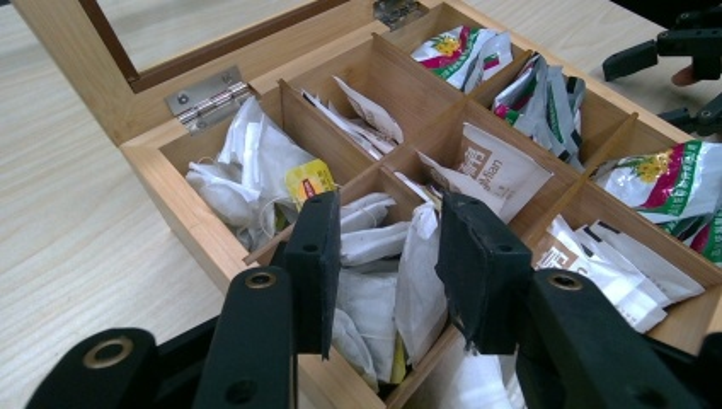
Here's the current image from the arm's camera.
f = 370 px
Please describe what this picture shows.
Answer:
The picture shows black gripper fingers positioned over an open, compartmented wooden box holding tea bags and assorted small packets on a light wood-grain surface.
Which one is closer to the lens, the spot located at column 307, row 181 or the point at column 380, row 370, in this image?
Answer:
the point at column 380, row 370
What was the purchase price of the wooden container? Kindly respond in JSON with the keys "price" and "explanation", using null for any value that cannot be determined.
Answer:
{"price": null, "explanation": "The purchase price cannot be determined from the photo."}
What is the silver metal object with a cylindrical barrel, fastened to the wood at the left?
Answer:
It is a hinge.
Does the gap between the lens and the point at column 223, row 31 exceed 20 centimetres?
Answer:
yes
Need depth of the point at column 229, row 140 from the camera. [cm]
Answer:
approximately 16.6 centimetres
